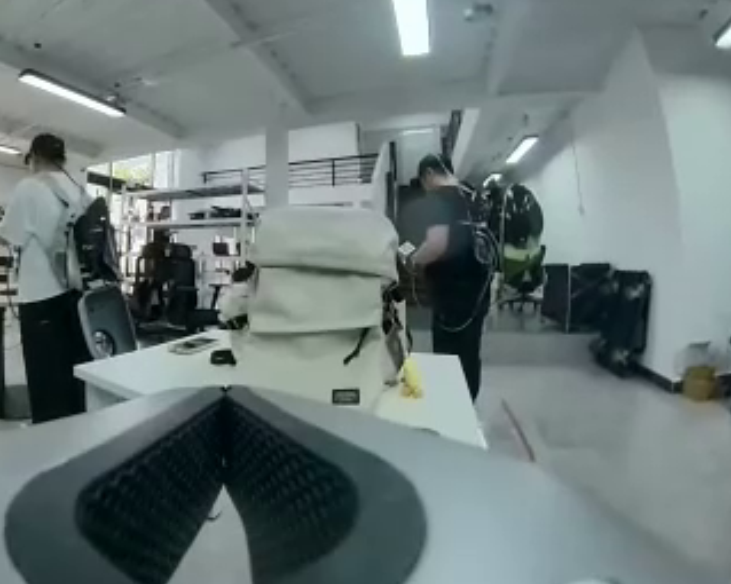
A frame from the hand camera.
Guess how far point [342, 115] is from the lens.
Options: 179cm | 355cm
Answer: 355cm
I want to know how far point [340, 3] is from the camera.
Options: 374cm | 700cm | 200cm | 1311cm
Answer: 200cm
Quick one: depth of point [129, 37]?
Options: 114cm | 72cm | 181cm | 285cm
Answer: 181cm
How far is point [498, 99] away from point [340, 3]?
Options: 204cm | 649cm | 115cm | 364cm
Answer: 204cm
